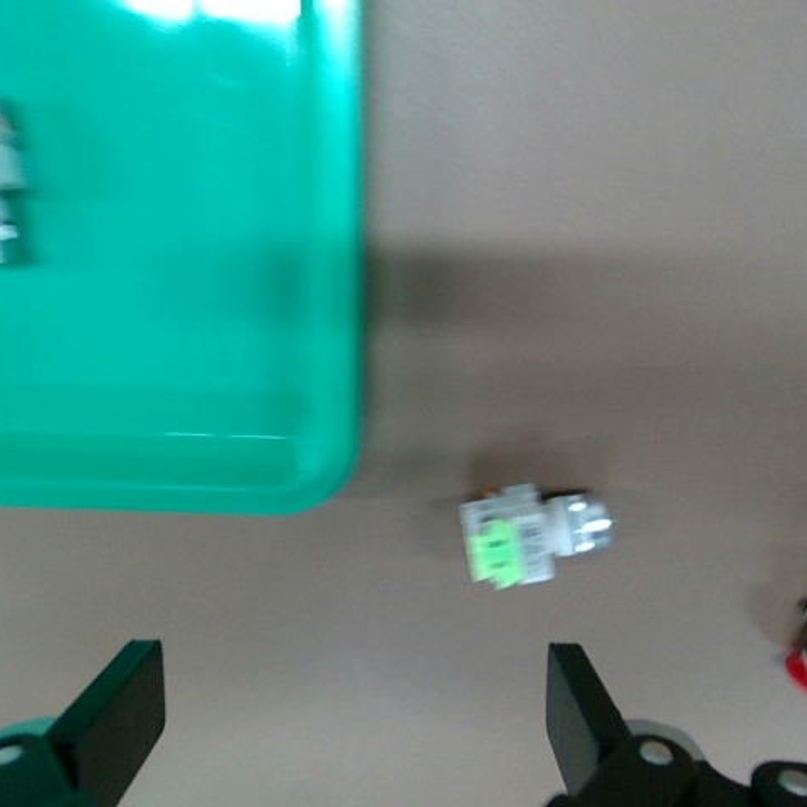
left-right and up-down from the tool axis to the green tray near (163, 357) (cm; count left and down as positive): (9.5, -7.5)
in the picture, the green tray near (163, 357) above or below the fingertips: above
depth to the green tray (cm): 29.2
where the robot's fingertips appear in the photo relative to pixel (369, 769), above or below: above
